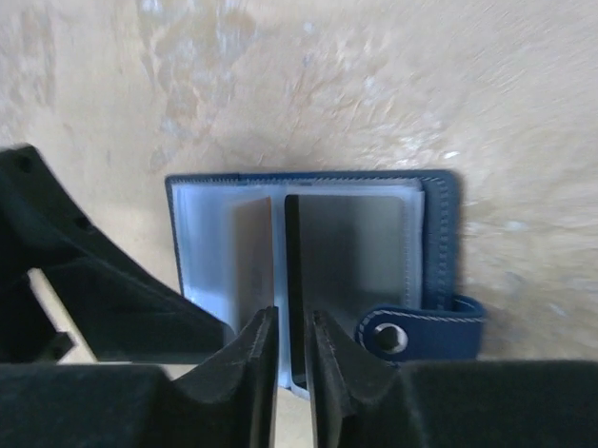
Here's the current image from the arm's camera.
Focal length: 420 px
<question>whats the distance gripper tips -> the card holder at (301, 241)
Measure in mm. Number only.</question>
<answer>35</answer>
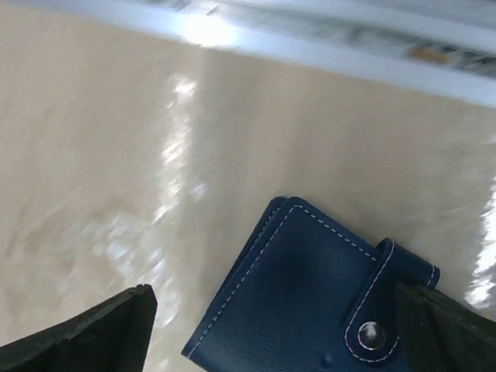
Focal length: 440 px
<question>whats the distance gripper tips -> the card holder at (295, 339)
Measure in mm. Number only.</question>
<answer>20</answer>
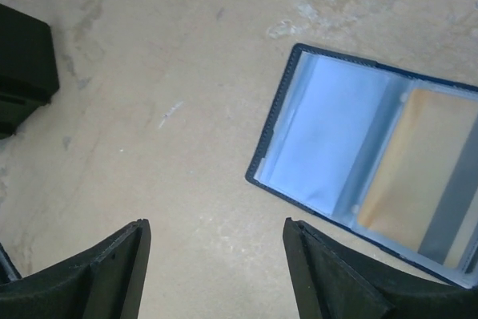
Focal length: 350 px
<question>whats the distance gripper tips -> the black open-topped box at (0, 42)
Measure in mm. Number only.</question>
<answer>358</answer>
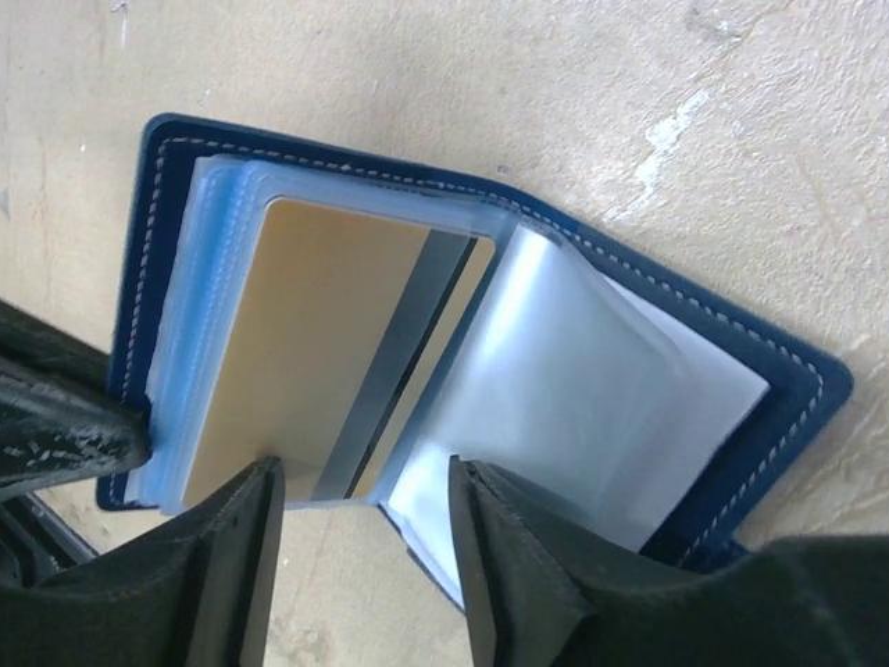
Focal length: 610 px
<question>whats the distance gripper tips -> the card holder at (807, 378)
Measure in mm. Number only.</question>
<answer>92</answer>
